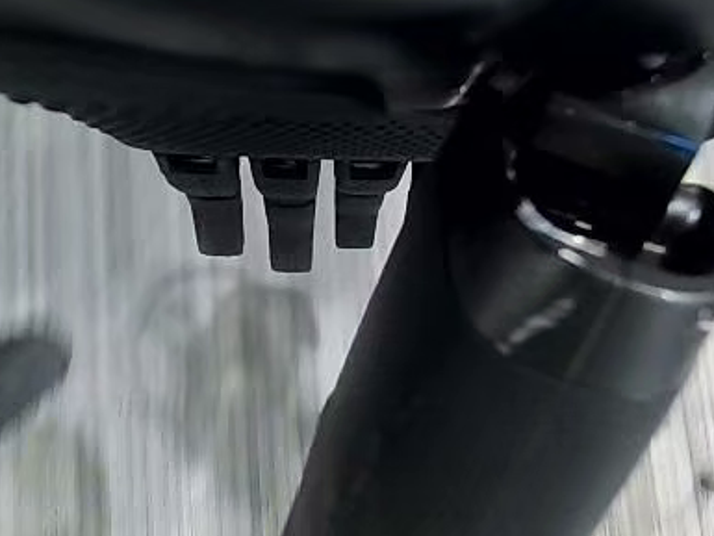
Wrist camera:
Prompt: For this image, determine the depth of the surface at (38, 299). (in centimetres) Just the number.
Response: 53.9

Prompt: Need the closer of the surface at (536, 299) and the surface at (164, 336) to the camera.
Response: surface at (536, 299)

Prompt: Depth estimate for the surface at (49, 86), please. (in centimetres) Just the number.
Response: 6.6

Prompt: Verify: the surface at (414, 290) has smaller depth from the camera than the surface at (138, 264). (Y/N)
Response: Y

